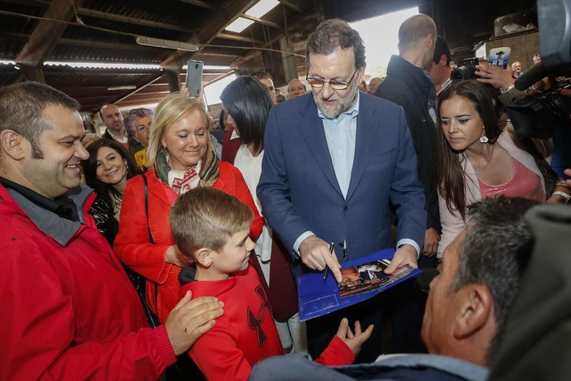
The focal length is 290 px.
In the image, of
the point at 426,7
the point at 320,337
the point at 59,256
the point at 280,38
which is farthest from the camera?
the point at 280,38

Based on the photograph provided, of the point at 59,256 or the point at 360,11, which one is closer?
the point at 59,256

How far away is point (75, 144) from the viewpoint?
57.8 inches

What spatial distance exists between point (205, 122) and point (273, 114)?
520mm

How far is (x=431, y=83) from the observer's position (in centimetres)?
257

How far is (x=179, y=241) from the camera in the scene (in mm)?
1388

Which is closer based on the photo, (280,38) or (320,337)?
(320,337)

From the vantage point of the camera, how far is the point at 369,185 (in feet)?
5.51

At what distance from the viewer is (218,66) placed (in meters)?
13.4

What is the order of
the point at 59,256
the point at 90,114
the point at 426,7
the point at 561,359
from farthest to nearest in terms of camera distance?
1. the point at 90,114
2. the point at 426,7
3. the point at 59,256
4. the point at 561,359

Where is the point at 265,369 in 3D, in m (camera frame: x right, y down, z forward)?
(-0.05, 0.44, 0.72)

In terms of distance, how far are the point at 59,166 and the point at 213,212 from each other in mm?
745

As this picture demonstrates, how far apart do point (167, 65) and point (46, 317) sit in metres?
11.8

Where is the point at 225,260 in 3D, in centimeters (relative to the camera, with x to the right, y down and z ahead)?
(-28, 32, 136)

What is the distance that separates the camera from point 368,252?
70.1 inches

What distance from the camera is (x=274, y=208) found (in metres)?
1.73

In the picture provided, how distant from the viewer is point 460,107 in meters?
2.03

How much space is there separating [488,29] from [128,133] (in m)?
9.72

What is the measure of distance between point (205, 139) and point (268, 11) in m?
10.7

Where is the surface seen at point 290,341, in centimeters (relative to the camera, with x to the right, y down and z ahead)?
(5, 132, 256)

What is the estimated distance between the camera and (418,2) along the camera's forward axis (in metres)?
8.66

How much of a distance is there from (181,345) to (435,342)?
963 millimetres

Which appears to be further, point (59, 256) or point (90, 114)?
point (90, 114)
